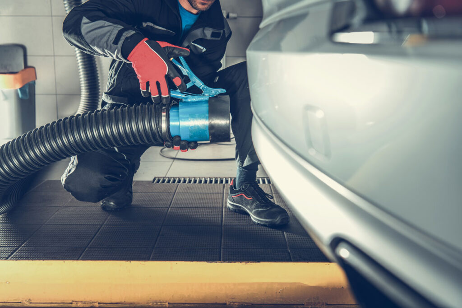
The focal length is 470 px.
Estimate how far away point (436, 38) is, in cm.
81.0
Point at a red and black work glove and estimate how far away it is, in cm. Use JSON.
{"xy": [156, 68], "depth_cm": 159.1}
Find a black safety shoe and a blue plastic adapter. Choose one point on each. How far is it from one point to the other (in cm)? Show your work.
Black safety shoe: pixel (256, 205), depth: about 191.9 cm
Blue plastic adapter: pixel (191, 108), depth: about 156.5 cm
Difference in the image plane: about 43.1 cm
Depth difference = 191.9 - 156.5 = 35.4 cm
Straight-line distance = sqrt(difference in the image plane^2 + depth difference^2) = sqrt(43.1^2 + 35.4^2) = 55.8 cm
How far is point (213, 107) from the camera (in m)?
1.57
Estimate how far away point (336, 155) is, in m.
0.91
